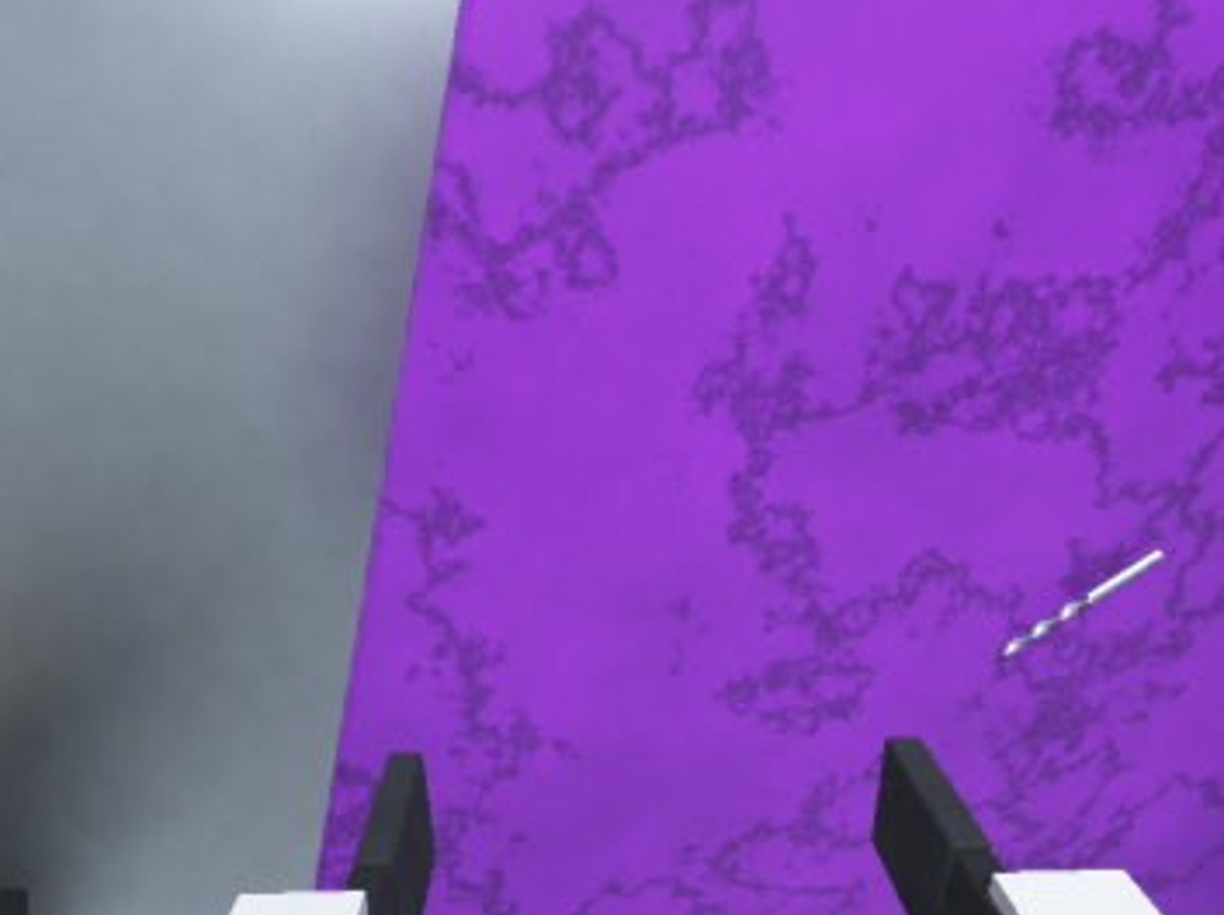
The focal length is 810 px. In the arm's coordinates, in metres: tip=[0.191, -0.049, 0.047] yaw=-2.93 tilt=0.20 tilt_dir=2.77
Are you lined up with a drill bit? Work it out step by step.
Drill bit: pixel (1087, 597)
Going straight down, the gripper lands at: (547, 504)
Error right in the image: about 0.179 m
Error up in the image: about -0.054 m
Image right, in the arm's axes = (cos(yaw), sin(yaw)) = (cos(-2.93), sin(-2.93)) = (-0.978, -0.210)
Image up, in the arm's axes = (-sin(yaw), cos(yaw)) = (0.210, -0.978)
Move = error right * image right + error up * image up = 0.179 * (-0.978, -0.210) + (-0.054) * (0.210, -0.978) = (-0.186, 0.015) m
New position = tip + move = (0.191, -0.049) + (-0.186, 0.015) = (0.005, -0.034) m
Distance to move = sqrt((-0.186)^2 + 0.015^2) = 0.187 m
Lined up (within 0.02 m)? 0.187 >= 0.02, so no
